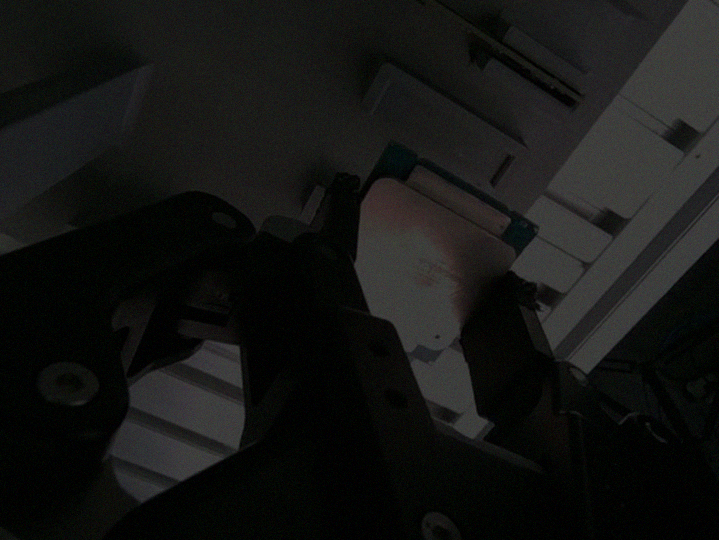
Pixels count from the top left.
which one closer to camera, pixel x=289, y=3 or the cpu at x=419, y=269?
Pretty sure it's the cpu at x=419, y=269.

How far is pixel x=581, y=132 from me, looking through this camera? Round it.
About 20 centimetres.

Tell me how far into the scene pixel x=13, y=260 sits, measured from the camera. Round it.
I'd say 8 centimetres.

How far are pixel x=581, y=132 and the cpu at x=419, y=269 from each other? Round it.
It's about 9 centimetres.

